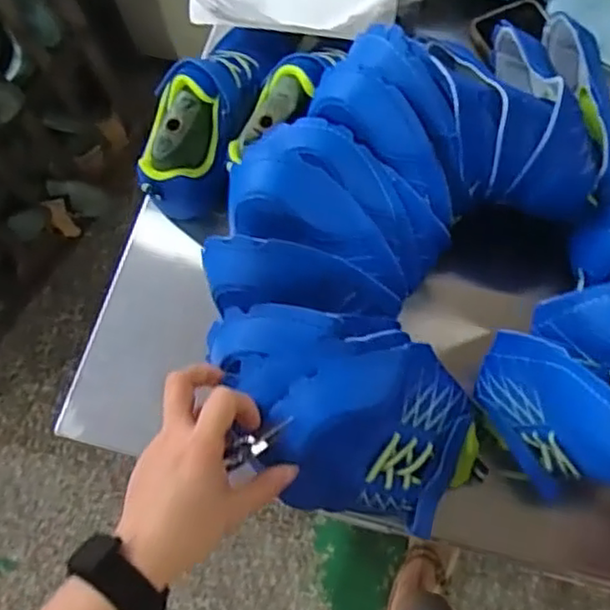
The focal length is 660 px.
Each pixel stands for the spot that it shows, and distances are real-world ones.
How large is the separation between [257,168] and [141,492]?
0.783ft

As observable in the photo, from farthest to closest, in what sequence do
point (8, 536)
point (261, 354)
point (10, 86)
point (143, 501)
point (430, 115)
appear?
point (8, 536) → point (10, 86) → point (430, 115) → point (261, 354) → point (143, 501)

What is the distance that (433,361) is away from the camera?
49.3 cm

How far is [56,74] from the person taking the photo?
1049mm

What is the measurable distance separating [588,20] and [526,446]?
443 mm

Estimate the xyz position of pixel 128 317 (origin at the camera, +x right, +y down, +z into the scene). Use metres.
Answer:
(-0.166, 0.011, 0.637)

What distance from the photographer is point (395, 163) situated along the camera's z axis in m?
0.52

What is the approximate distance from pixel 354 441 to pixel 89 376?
0.28 metres

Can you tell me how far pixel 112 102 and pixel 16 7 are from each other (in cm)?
37.2

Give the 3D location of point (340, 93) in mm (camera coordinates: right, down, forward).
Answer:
(29, -167, 521)

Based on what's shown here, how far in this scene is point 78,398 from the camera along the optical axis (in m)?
0.60

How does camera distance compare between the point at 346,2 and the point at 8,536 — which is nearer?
the point at 346,2

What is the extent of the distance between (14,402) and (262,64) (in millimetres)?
1094

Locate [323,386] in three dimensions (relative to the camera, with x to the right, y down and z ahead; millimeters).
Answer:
(13, 54, 444)

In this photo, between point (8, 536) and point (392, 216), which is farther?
point (8, 536)

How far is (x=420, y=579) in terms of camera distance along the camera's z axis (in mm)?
1156

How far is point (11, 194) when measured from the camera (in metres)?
1.12

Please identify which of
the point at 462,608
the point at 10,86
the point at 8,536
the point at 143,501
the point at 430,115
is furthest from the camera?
the point at 8,536

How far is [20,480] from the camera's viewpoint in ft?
4.49

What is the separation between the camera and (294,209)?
1.598 feet

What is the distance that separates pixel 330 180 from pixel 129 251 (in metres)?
0.24

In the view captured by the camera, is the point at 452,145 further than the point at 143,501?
Yes

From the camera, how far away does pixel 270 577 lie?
125.5 cm
